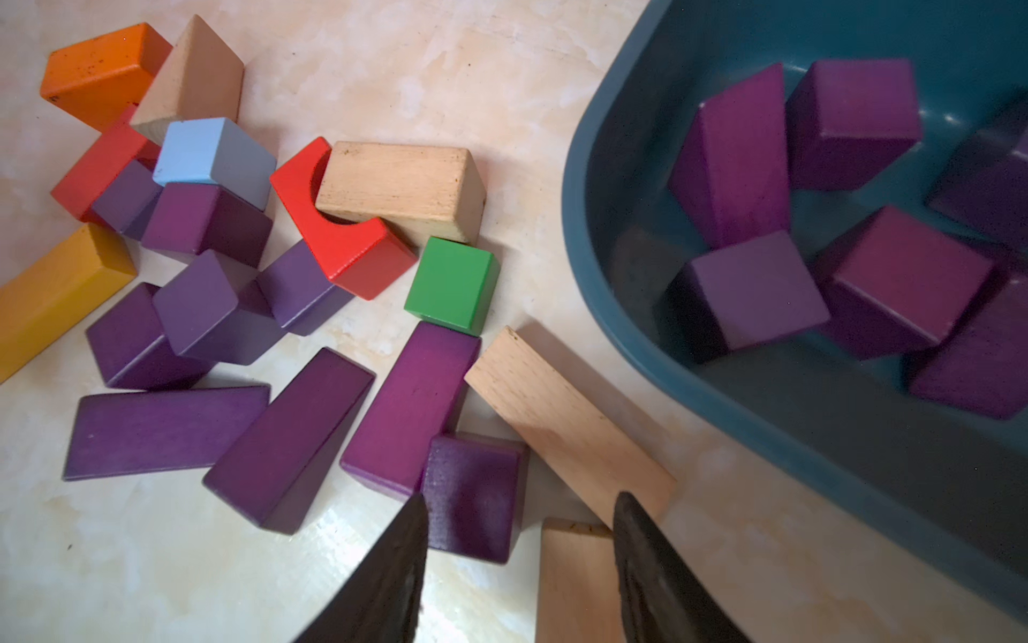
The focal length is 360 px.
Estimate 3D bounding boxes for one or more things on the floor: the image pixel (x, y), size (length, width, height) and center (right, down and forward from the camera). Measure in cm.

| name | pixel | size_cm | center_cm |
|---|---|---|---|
| orange wooden block | [363, 259] | [5.9, 2.9, 2.8] | [-7.2, -3.9, 15.5] |

